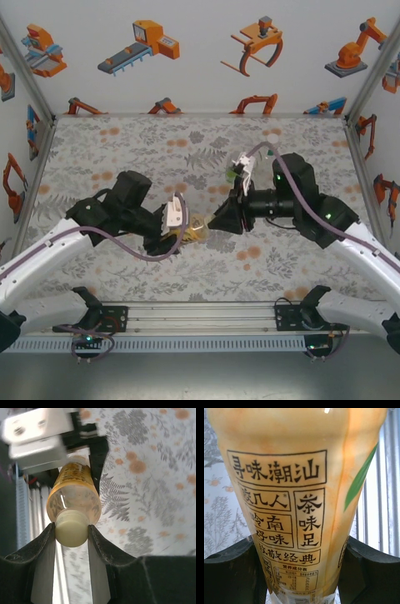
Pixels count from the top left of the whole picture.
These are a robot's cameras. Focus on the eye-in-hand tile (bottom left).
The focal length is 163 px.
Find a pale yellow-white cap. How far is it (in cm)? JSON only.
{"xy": [71, 529], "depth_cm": 13.8}
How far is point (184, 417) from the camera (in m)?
0.482
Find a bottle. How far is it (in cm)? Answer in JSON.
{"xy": [74, 488], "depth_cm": 16.5}
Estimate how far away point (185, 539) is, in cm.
37.7
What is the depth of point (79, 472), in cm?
20.0
